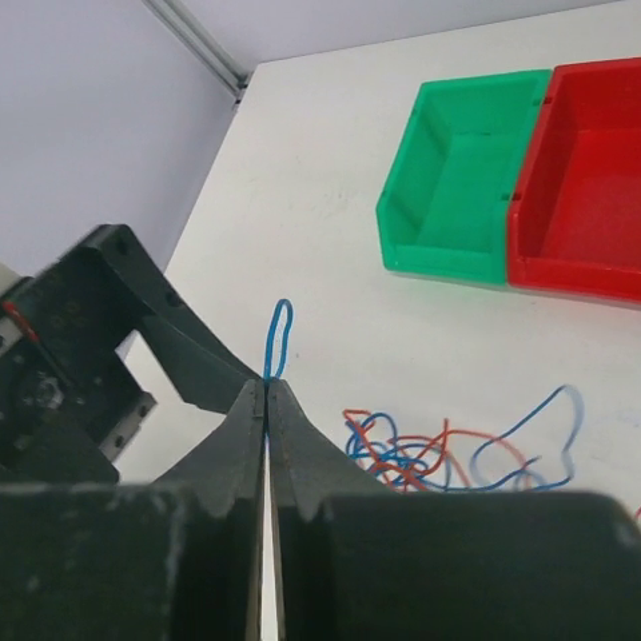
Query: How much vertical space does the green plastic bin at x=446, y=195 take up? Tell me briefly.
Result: The green plastic bin at x=446, y=195 rises 78 millimetres from the work surface.
